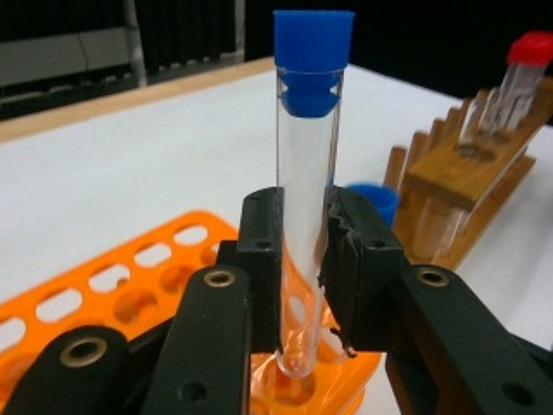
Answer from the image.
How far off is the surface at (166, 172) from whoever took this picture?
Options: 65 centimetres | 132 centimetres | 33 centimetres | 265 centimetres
33 centimetres
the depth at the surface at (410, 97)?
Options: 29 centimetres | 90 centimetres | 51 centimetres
51 centimetres
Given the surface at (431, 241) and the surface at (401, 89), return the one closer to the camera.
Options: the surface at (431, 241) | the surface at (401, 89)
the surface at (431, 241)
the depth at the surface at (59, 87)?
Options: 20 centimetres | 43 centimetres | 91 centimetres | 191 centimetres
191 centimetres
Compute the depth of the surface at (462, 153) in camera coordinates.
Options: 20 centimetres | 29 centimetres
20 centimetres
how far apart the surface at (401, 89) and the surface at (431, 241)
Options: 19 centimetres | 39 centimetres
39 centimetres
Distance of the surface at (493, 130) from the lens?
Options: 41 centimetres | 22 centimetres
22 centimetres
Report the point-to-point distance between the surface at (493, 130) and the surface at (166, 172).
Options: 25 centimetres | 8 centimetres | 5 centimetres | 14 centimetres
25 centimetres
